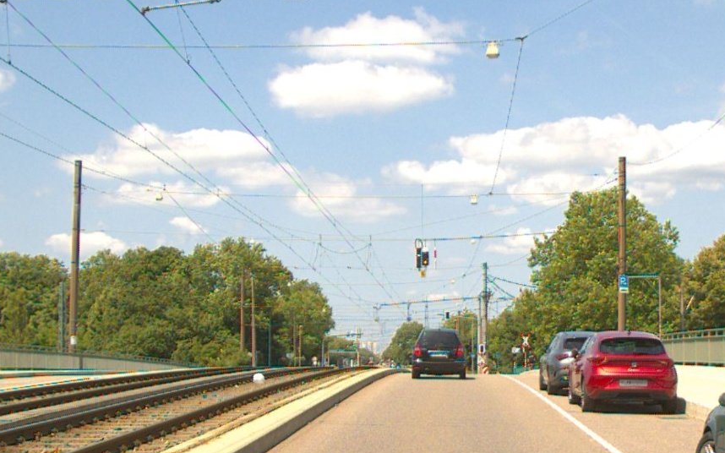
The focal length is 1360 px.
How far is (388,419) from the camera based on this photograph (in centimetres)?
2222

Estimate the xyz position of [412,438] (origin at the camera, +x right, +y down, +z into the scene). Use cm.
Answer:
(69, 277, 1865)

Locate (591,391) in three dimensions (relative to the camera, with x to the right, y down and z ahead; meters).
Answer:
(4.18, 2.87, 24.63)

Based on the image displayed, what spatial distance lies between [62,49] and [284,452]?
19.1 meters

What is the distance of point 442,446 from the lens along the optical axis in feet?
56.7

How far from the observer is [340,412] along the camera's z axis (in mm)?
24203

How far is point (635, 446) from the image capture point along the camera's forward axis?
1739cm

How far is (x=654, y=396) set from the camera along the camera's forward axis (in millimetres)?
24446

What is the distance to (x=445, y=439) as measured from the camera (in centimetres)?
1836

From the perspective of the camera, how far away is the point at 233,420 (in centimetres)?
1939

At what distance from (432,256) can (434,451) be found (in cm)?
5992

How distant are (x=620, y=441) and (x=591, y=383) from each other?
6.47m

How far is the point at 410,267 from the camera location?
254ft

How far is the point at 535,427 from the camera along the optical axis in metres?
20.5

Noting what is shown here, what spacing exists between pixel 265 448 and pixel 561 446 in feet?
12.8

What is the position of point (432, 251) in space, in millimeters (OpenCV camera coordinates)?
(3897, 1347, 76416)
